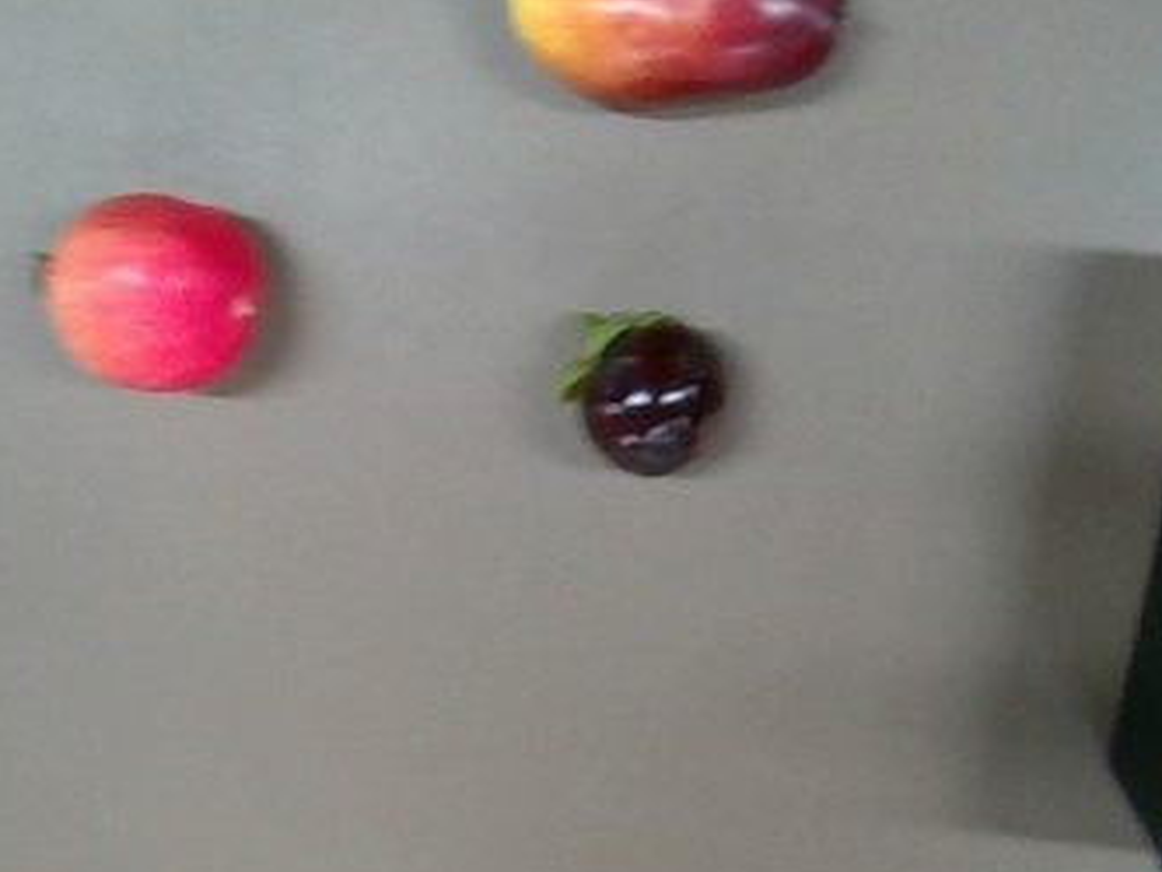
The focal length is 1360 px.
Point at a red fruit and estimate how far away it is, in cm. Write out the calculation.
Position in the image: (152, 285)
Opposite edges: (43, 261), (252, 321)
Span in pixels = √((252 - 43)² + (321 - 261)²) = 217 px
Physical span ≈ 7.9 cm
Distance from the camera = focal length × physical span / span in pixels = 1360 × 7.9 / 217 = 49.5 cm
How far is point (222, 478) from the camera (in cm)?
58.6
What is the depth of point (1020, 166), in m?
0.54
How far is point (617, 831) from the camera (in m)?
0.61
